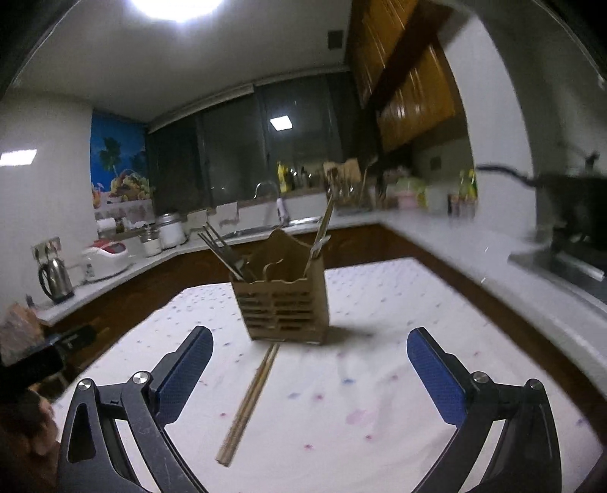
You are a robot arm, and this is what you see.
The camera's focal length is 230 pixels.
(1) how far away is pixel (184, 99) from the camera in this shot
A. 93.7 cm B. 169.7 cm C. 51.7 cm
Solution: B
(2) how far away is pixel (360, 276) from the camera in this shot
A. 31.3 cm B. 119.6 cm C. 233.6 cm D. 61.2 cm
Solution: D
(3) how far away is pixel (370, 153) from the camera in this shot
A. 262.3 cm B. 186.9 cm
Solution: B
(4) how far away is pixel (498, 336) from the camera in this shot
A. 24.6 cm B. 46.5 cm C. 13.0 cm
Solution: A
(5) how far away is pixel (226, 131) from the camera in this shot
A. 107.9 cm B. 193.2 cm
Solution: B
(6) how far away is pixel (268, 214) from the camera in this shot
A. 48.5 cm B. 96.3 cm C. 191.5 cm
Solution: C
